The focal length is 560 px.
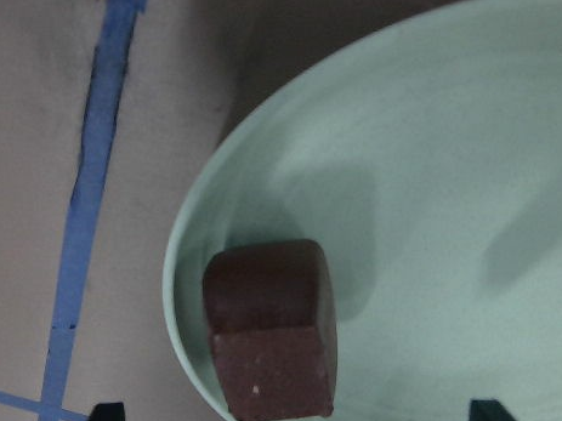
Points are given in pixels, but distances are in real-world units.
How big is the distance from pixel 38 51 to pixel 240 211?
0.073 m

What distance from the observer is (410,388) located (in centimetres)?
22.5

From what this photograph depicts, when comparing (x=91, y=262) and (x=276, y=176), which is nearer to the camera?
(x=276, y=176)

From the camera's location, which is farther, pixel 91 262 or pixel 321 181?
pixel 91 262

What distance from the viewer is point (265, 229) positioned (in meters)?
0.177

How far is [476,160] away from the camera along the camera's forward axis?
0.530 feet

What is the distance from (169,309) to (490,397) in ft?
0.443

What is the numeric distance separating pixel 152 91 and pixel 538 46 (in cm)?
9.9

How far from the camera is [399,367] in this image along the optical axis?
218 mm

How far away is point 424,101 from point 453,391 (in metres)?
0.128

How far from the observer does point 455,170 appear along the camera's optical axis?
0.164 m

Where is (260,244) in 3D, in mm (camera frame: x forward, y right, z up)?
(166, -6, -10)

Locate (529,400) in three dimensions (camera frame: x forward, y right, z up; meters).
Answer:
(0.223, 0.096, -0.074)

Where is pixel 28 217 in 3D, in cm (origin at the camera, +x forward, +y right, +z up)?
(18.9, -8.7, -0.2)

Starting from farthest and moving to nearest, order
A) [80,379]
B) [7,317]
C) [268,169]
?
1. [80,379]
2. [7,317]
3. [268,169]

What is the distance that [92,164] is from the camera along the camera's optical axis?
173 mm

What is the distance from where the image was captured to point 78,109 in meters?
0.162

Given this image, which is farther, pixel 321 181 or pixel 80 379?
pixel 80 379

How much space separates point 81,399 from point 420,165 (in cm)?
18.7

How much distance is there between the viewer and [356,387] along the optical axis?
0.225 meters

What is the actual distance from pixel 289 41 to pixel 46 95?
72mm

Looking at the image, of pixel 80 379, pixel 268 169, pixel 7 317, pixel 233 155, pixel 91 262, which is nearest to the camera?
pixel 233 155

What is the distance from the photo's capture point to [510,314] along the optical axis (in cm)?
19.7
